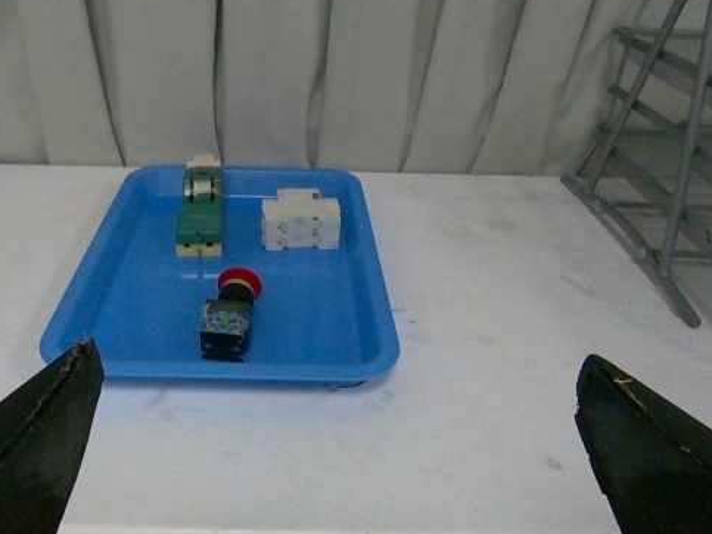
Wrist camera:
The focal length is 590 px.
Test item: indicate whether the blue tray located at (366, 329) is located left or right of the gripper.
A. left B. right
B
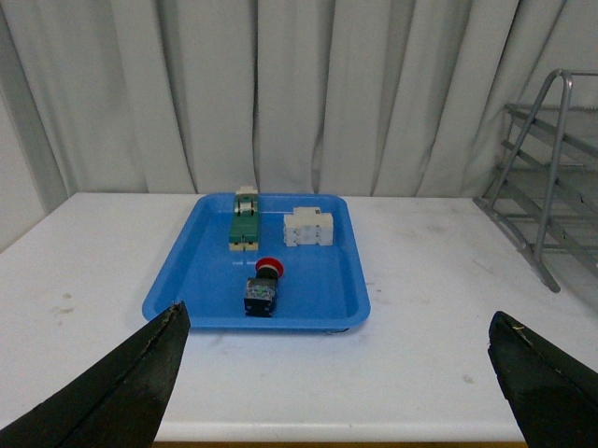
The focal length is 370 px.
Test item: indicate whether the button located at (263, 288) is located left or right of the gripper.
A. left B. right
A
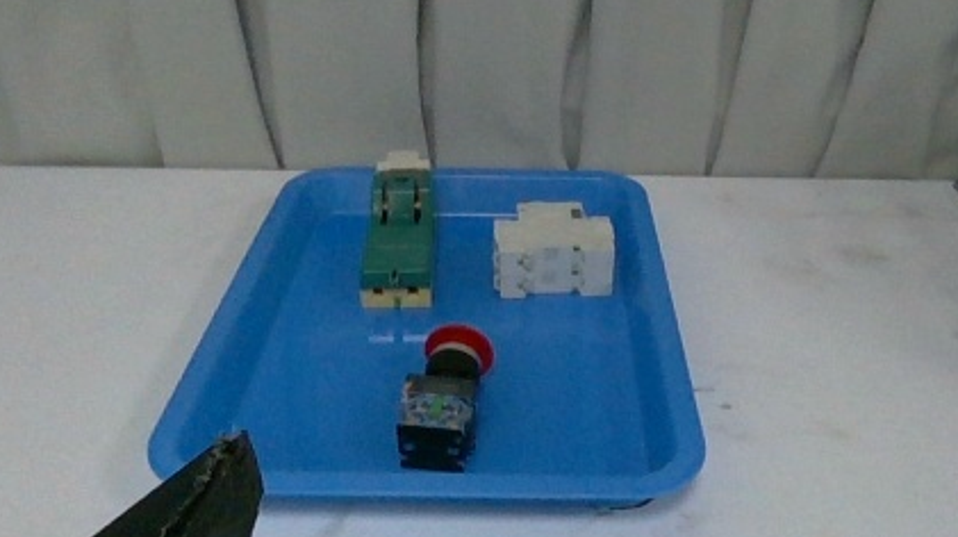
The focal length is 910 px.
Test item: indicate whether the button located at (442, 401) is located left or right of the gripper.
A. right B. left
B
